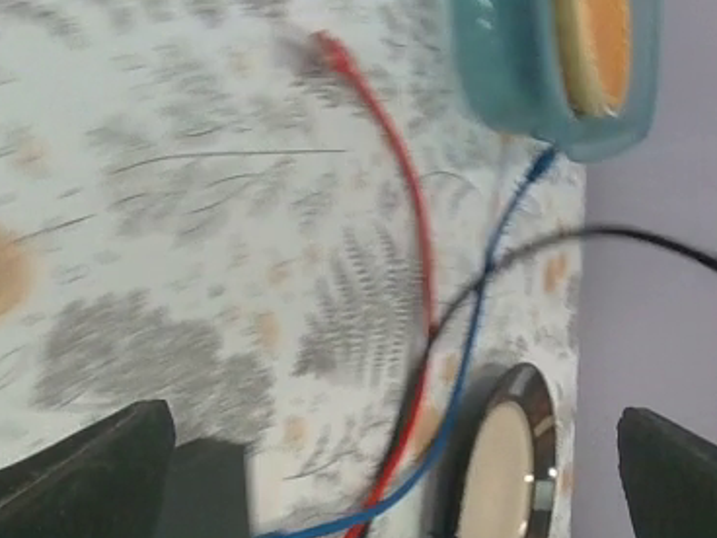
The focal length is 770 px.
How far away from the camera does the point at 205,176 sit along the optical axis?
326mm

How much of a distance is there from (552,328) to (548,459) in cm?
13.7

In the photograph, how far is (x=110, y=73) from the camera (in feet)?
0.93

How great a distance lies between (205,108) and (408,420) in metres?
0.24

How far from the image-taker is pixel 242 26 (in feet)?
1.13

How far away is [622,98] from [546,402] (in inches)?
11.40

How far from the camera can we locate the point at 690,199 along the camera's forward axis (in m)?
0.81

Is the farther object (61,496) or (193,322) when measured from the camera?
(193,322)

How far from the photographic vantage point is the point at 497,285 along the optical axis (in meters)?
0.61

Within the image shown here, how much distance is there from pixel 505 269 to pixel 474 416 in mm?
126

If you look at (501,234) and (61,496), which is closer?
(61,496)

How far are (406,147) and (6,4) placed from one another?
26.5 centimetres

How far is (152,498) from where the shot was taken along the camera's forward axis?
139 millimetres

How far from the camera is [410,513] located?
1.615ft

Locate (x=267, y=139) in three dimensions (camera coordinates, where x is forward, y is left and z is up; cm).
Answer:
(36.0, 4.1, 5.9)

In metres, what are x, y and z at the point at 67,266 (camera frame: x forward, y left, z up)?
(0.269, 0.100, 0.001)

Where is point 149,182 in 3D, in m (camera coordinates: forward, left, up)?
(0.300, 0.080, 0.033)

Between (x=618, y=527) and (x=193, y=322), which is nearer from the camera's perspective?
(x=193, y=322)

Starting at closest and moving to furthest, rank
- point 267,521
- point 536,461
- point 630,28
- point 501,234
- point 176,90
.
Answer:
point 176,90 < point 267,521 < point 501,234 < point 536,461 < point 630,28

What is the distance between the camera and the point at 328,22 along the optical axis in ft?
1.31

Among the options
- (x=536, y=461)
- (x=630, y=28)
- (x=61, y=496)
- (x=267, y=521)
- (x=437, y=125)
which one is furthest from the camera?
(x=630, y=28)

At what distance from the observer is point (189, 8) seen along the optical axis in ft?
1.04

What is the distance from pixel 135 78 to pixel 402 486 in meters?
0.29
